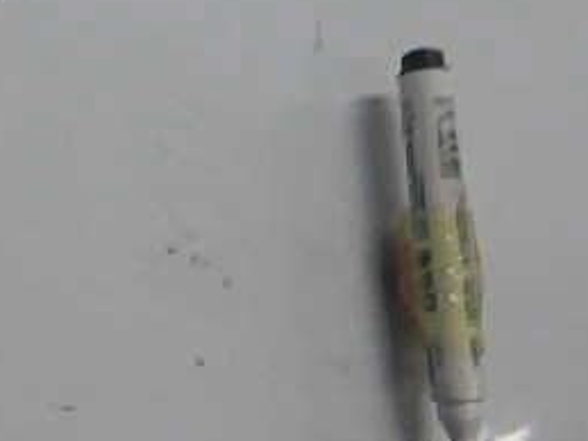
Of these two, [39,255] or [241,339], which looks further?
[241,339]

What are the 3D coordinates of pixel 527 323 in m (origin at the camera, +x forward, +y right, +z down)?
(0.378, 0.076, 0.034)

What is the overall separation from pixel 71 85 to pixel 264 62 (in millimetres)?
63

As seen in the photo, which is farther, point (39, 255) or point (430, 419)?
point (430, 419)

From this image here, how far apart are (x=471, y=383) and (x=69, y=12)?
6.26 inches

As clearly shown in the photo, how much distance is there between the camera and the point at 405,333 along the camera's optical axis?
1.169 ft

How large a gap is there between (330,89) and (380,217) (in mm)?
43

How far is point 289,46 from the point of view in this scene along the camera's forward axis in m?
0.354

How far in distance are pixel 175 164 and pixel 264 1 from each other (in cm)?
6.2

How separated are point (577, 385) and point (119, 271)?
0.531ft

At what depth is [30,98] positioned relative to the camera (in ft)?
1.024

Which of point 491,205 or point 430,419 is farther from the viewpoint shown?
point 491,205

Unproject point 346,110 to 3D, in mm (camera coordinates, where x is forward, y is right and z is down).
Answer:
(359, 16, -35)

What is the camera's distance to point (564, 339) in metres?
0.383

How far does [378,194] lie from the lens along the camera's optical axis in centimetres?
36.0

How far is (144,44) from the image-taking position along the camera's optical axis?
0.331 metres

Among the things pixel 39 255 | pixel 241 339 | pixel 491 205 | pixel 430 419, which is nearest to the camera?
pixel 39 255

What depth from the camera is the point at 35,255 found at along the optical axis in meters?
0.305

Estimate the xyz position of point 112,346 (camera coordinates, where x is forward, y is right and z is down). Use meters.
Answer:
(0.311, -0.051, 0.036)

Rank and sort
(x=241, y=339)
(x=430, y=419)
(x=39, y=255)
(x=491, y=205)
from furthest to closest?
1. (x=491, y=205)
2. (x=430, y=419)
3. (x=241, y=339)
4. (x=39, y=255)

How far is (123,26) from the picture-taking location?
329mm

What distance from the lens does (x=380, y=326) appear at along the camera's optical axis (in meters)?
0.353
